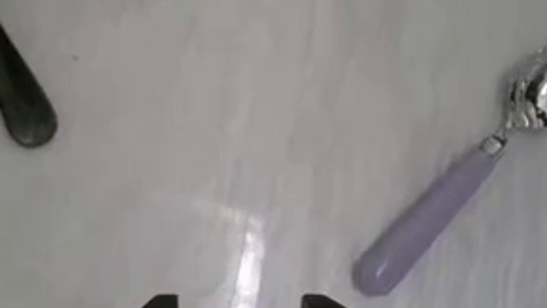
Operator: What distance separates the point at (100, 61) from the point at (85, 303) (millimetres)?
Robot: 100 millimetres.
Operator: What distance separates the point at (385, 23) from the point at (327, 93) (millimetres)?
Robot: 49 millimetres.
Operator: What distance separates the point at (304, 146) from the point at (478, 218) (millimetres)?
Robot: 88 millimetres.
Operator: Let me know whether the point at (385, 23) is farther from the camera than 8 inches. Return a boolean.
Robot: True
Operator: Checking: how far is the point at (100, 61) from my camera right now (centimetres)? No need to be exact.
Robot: 26 centimetres.
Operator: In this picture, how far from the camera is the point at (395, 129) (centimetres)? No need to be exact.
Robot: 29 centimetres.
